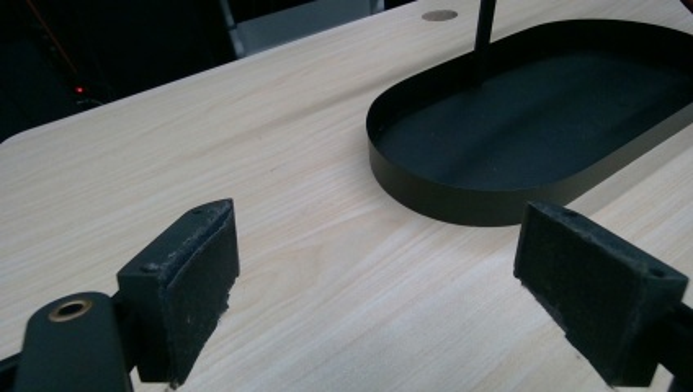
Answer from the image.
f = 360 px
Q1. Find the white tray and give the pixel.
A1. not in the image

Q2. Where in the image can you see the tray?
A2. (492, 133)

